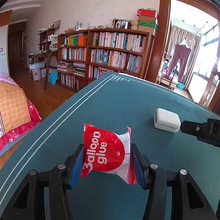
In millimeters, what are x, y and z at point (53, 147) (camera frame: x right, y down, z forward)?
(-95, 62, 149)

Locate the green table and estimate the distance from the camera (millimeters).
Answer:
(124, 101), 285 millimeters

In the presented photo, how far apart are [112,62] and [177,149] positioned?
1.288 metres

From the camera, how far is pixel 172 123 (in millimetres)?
197

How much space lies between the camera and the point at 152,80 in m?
1.241

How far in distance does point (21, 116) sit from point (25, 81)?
7.522 feet

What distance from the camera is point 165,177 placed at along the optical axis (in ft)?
0.187

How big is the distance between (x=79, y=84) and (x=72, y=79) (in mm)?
197

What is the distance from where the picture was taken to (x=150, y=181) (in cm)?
5.9

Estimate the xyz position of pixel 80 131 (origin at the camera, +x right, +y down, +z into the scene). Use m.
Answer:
(-0.055, 0.040, 0.187)

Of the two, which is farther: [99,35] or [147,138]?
[99,35]

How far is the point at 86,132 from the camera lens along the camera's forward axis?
0.118 meters

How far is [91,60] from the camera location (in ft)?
4.597

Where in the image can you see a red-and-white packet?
(107, 153)

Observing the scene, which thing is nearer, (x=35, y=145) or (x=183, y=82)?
(x=35, y=145)

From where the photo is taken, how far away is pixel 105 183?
4.59 inches

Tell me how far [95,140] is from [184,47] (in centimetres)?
270.2

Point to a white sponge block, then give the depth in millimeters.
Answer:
[167,123], 198 millimeters

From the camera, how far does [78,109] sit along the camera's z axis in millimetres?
237

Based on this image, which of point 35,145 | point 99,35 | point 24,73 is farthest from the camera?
point 24,73

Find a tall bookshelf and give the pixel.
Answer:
[104,52]
